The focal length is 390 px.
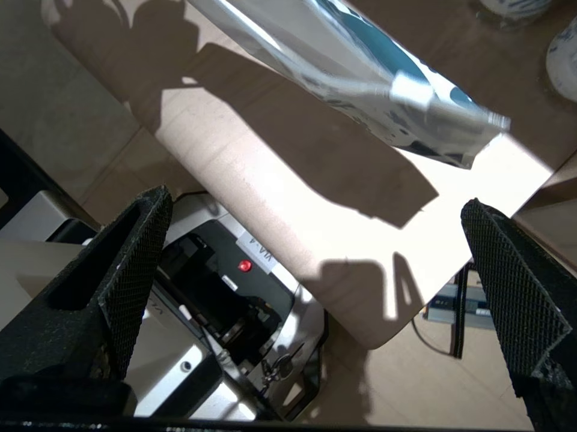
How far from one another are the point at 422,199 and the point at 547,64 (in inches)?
5.12

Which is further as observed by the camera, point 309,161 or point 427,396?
point 427,396

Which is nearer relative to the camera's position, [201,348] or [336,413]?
[201,348]

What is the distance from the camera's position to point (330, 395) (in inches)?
40.46

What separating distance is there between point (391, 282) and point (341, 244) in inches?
1.97

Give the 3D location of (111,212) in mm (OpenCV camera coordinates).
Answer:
(-519, -10, 1135)

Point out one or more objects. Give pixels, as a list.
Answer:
- bag [356, 65]

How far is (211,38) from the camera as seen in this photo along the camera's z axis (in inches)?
14.20

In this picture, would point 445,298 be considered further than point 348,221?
Yes

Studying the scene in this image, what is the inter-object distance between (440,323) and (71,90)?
127.6 centimetres

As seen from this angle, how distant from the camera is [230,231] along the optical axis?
0.893 metres

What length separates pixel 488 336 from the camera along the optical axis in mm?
980

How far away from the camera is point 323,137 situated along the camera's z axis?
1.090 feet

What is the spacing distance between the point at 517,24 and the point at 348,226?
20.7 centimetres

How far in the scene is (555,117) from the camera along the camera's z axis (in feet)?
0.988

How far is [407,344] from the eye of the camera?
3.323 ft

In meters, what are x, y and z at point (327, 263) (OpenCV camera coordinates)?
(0.032, 0.039, 0.318)

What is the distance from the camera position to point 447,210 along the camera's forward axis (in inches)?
12.06
